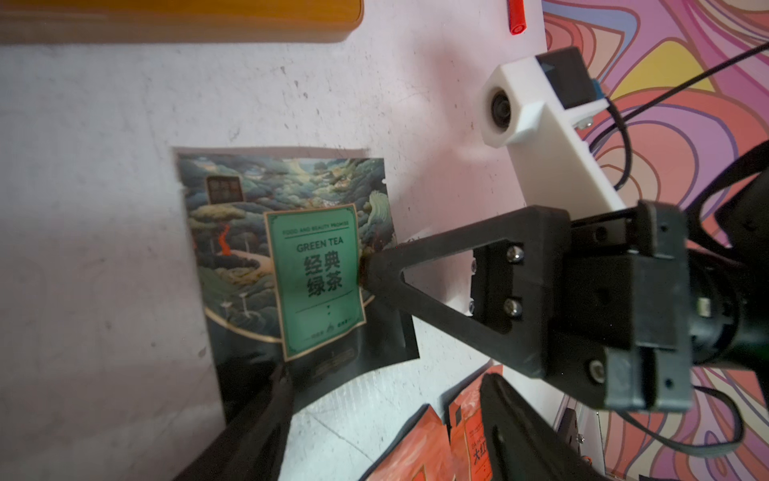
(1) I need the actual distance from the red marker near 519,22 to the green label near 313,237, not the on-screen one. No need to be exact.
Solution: Around 0.35 metres, point to point.
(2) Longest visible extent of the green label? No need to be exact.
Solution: It's about 0.05 metres long.
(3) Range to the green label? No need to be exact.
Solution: Around 0.10 metres.
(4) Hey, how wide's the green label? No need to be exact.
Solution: Maybe 0.03 metres.
